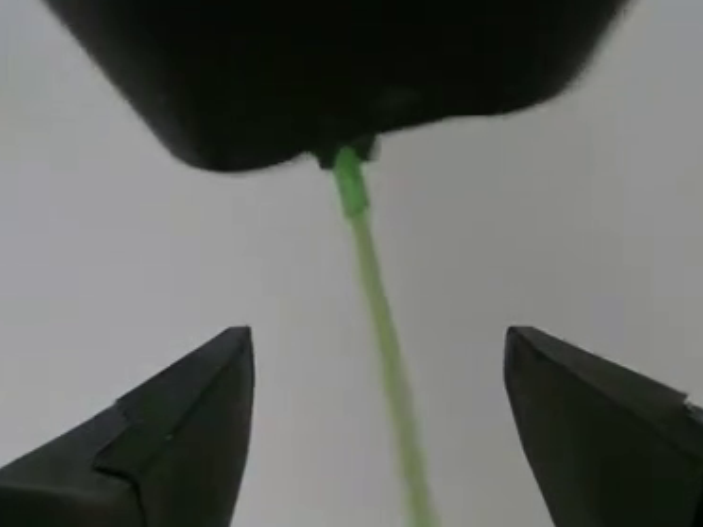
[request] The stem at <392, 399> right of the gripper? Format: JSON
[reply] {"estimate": true}
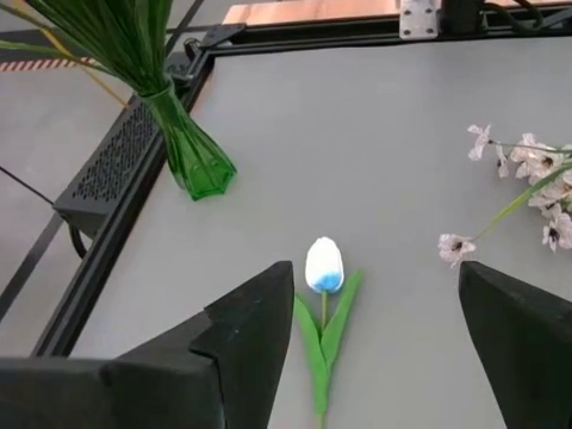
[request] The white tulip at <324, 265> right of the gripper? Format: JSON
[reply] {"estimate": false}
